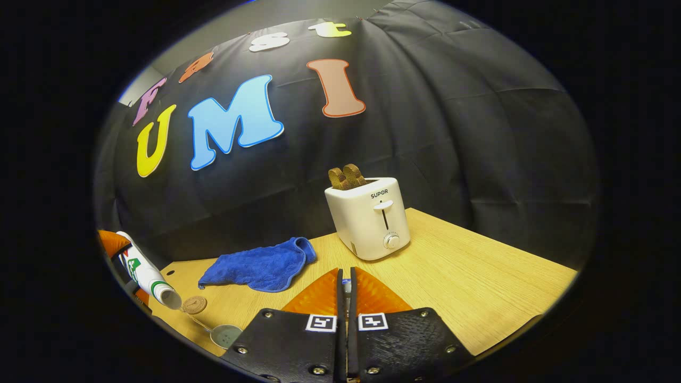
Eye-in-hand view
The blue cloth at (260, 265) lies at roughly 35.2 cm from the camera.
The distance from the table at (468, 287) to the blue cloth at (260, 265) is 42.8 cm.
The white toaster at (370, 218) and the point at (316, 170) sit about 29.6 cm from each other.
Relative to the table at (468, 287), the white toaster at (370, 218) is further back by 13.8 cm.
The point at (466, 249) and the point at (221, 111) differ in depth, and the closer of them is the point at (466, 249).
